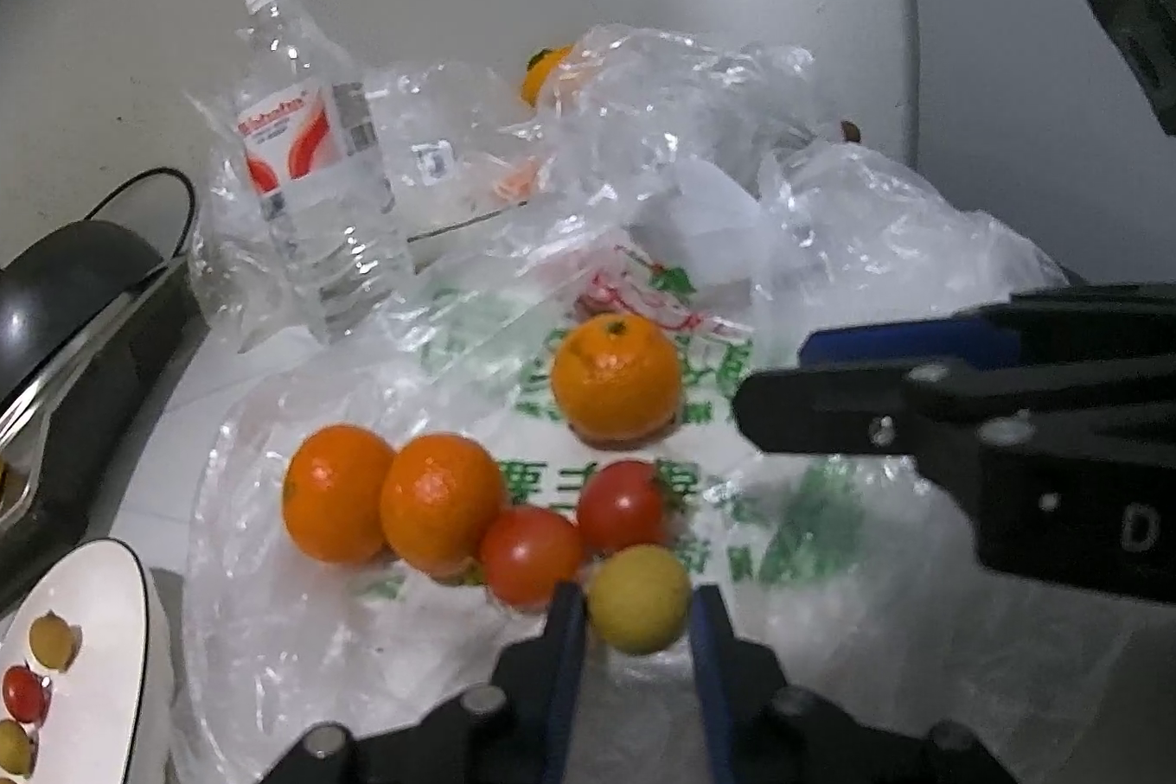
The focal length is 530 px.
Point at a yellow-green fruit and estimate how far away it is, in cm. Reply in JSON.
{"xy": [639, 591], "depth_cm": 11.6}
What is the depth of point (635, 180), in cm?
18.5
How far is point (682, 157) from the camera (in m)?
0.200
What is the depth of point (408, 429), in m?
0.191
